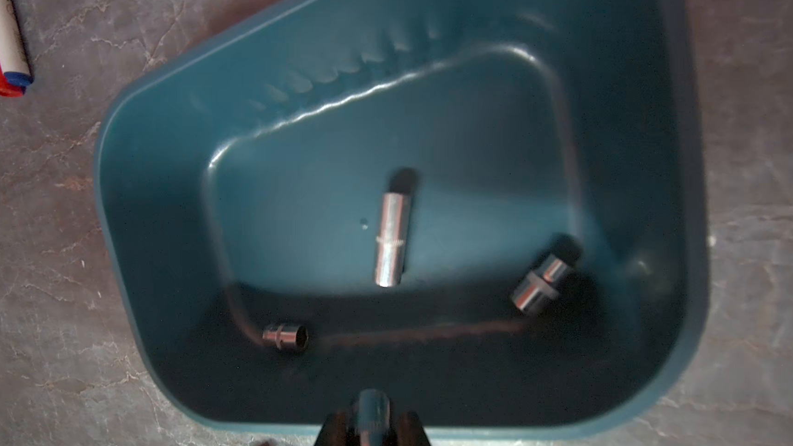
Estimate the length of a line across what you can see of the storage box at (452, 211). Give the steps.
Real size ≈ 24.8 cm
Edges: (98, 211), (706, 211)
Apparent size = 706 - 98 = 608 px
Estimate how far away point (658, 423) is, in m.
0.159
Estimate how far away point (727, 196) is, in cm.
13.5
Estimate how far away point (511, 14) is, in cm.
13.1
